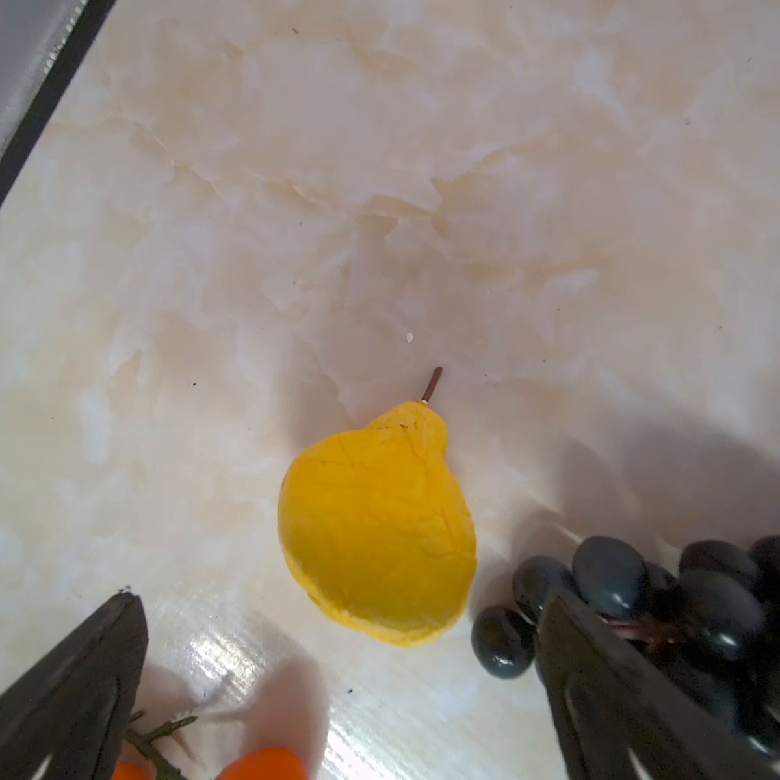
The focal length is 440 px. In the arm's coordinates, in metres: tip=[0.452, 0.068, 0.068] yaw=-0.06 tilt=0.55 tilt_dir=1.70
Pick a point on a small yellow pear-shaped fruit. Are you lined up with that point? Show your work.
Small yellow pear-shaped fruit: pixel (373, 526)
Going straight down, the gripper lands at: (335, 617)
Offset right in the image ≈ 0.009 m
Offset up in the image ≈ 0.019 m
Image right, in the arm's axes = (cos(yaw), sin(yaw)) = (cos(-0.06), sin(-0.06)) = (0.998, -0.060)
Image up, in the arm's axes = (-sin(yaw), cos(yaw)) = (0.060, 0.998)
Move = offset right × image right + offset up × image up = 0.009 × (0.998, -0.060) + 0.019 × (0.060, 0.998) = (0.010, 0.018) m
Target = tip + move = (0.452, 0.068) + (0.010, 0.018) = (0.462, 0.086) m
Length of the move = √(0.010² + 0.018²) = 0.021 m
Lined up (within 0.02 m)? 0.021 ≥ 0.02, so no
